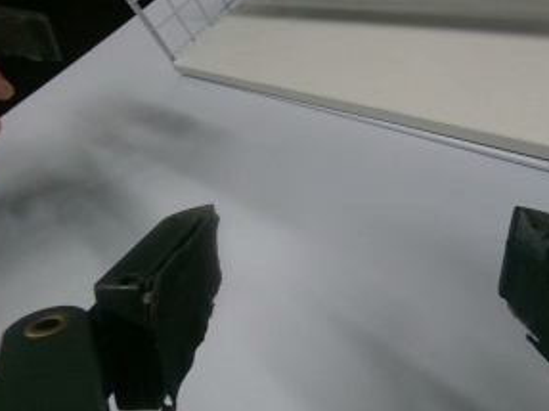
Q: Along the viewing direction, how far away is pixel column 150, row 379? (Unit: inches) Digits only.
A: 2.8
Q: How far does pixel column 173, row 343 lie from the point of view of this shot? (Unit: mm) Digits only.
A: 75
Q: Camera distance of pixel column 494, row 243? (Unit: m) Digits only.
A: 0.171
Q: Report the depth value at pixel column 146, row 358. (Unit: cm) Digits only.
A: 7.1
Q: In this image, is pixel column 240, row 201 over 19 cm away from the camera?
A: Yes
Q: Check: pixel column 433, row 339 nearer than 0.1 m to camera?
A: No
